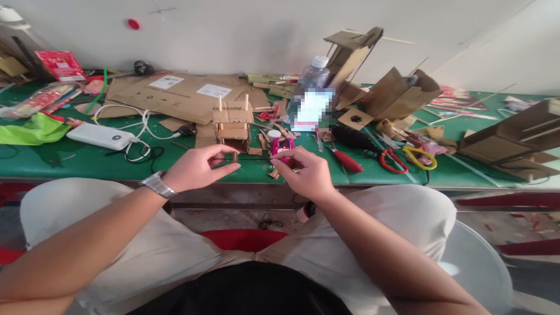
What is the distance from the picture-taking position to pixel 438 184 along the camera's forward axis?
0.531 m

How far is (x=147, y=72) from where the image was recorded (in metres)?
0.562

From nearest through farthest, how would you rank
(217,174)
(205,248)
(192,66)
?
(217,174) < (205,248) < (192,66)

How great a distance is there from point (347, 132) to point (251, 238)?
53.8 cm

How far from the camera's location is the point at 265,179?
41.1cm

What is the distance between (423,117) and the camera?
749 mm

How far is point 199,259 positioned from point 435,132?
2.735 feet

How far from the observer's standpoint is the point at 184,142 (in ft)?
1.446

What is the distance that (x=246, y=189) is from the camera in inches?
43.05

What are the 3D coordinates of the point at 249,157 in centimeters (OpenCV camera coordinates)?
(-8.1, -0.1, 44.8)

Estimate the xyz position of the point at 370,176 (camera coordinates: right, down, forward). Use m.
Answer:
(0.232, 0.066, 0.497)

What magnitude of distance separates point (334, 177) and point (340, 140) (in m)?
0.152

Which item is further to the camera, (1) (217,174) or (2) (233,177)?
(2) (233,177)

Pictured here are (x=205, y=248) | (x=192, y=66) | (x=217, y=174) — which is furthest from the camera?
(x=192, y=66)

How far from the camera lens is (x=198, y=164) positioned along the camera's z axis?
0.276 m

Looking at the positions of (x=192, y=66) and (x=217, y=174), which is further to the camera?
(x=192, y=66)

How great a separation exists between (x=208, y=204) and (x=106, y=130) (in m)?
0.762

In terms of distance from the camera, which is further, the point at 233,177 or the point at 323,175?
the point at 233,177

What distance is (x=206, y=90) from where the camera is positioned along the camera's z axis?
1.850ft

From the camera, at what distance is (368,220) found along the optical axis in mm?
302

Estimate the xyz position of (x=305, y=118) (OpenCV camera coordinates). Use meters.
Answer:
(0.070, -0.147, 0.517)

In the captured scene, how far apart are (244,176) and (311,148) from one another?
0.226 metres

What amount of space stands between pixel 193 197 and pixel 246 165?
31.96 inches
